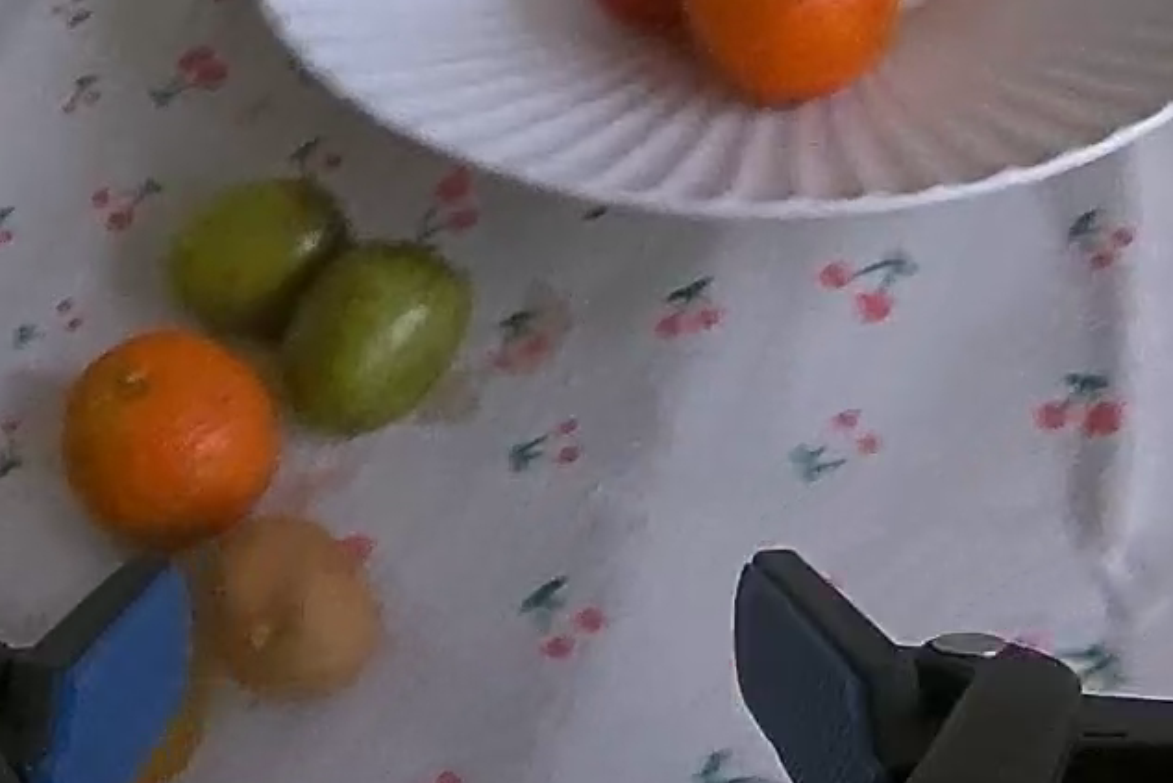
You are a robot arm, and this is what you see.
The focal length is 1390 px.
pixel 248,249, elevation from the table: 17 mm
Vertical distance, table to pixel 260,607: 18 mm
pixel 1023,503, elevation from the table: 0 mm
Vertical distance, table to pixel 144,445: 20 mm
